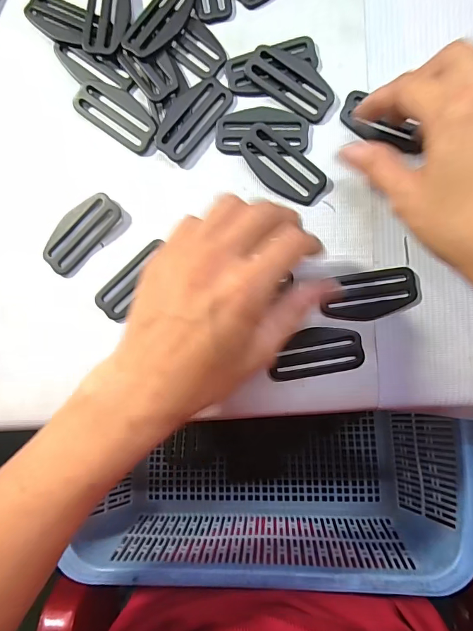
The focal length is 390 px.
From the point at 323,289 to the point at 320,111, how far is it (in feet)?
0.38

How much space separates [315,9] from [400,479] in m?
0.41

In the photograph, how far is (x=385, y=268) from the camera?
0.25 metres

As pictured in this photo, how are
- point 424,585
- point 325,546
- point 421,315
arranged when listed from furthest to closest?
point 325,546 > point 424,585 > point 421,315

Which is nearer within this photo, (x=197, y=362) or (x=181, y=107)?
(x=197, y=362)

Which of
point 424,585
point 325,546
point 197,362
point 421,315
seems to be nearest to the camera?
point 197,362

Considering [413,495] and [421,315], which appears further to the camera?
[413,495]

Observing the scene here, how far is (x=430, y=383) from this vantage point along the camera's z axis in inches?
9.50

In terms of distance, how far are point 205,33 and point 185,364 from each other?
9.04 inches

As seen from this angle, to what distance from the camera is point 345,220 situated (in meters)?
0.25

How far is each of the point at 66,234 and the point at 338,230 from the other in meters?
0.18

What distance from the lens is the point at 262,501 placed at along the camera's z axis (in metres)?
0.41

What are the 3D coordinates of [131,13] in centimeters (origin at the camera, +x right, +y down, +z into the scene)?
(-7.0, -20.2, 26.7)

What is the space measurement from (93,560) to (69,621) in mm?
139

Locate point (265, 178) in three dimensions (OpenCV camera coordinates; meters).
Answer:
(0.019, -0.089, 0.255)

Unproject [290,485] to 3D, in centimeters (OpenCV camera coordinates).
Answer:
(5.8, 18.1, 41.4)

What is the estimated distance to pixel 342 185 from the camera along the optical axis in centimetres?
25.3

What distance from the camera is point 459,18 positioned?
0.25m

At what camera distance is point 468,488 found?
30.4cm

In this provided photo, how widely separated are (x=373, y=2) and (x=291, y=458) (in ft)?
1.29

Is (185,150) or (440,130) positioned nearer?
(440,130)

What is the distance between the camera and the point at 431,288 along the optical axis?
24.4 centimetres

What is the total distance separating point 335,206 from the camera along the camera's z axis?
25.3 cm
